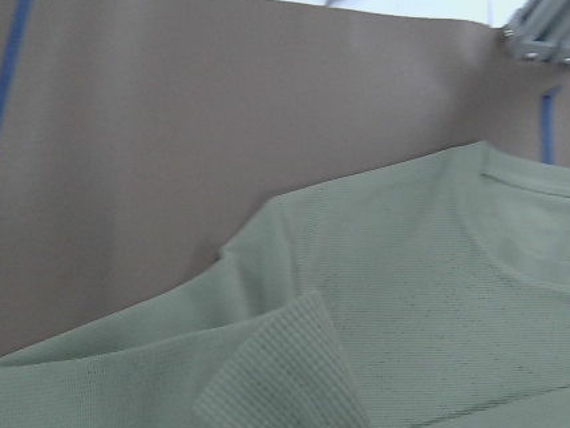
From the camera's point of view, is the spot at <502, 391> or the spot at <339, 23> farther away? Answer: the spot at <339, 23>
Length of the straight line joining the spot at <372, 89> and the spot at <310, 52>? Report lengths in inches. Answer: 2.2 in
Give me the range from the camera to the spot at <241, 43>. Report lengths in inches. Answer: 18.5 in
distance from camera to the spot at <310, 52>? Report lengths in inches. Answer: 18.6 in
How far from the camera would you say the spot at <186, 63> is? Report lengths in inches. Answer: 18.1 in
How far does the camera sit from the spot at <372, 89>? Report lengths in inches. Answer: 18.4 in
Say the depth of the spot at <218, 107>. Report lengths in inches. Answer: 17.7 in
